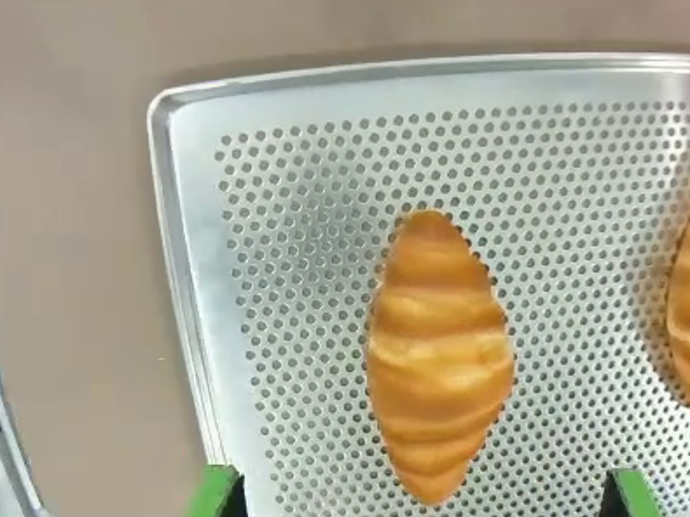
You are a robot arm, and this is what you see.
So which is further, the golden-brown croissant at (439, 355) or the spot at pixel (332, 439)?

spot at pixel (332, 439)

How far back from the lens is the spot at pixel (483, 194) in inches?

12.0

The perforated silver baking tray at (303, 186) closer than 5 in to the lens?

Nope

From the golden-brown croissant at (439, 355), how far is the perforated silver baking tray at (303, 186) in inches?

4.0

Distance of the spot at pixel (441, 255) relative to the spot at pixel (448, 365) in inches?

1.9

